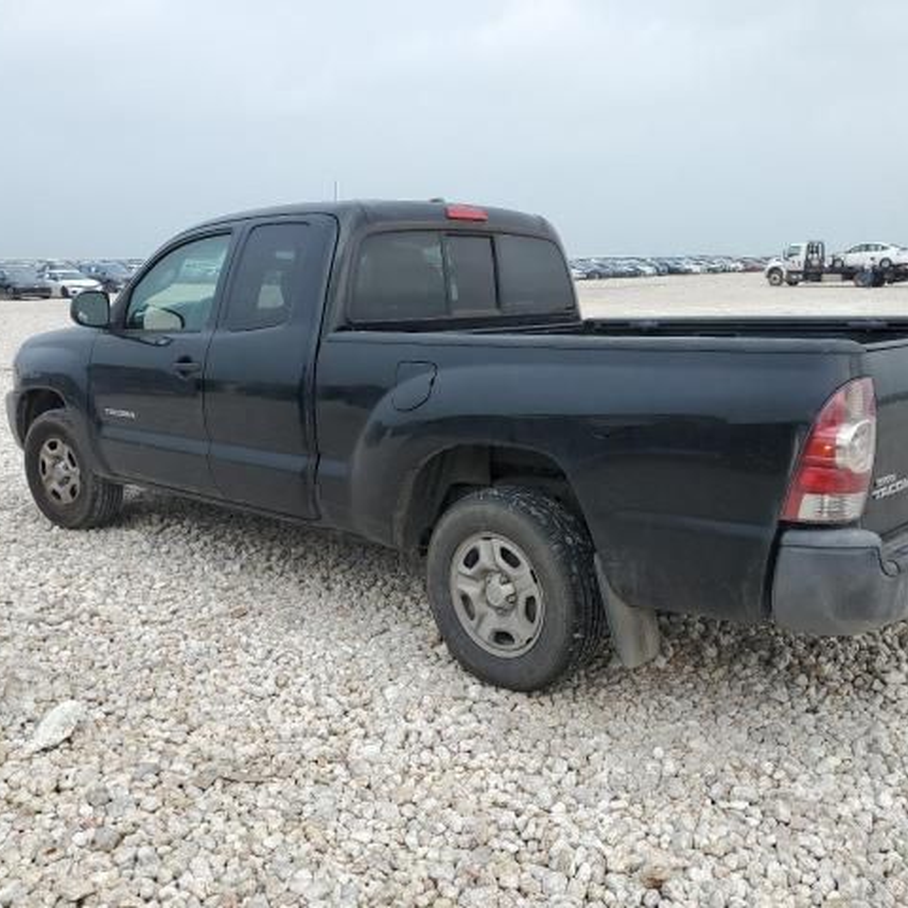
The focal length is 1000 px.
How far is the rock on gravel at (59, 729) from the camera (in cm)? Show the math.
Edges: (75, 699), (36, 752)
True span ≈ 23.3 cm
Span in pixels = √((75 − 36)² + (752 − 699)²) = 66 px
Distance = focal length × true span ÷ span in pixels = 1000 × 23.3 ÷ 66 = 353.0 cm
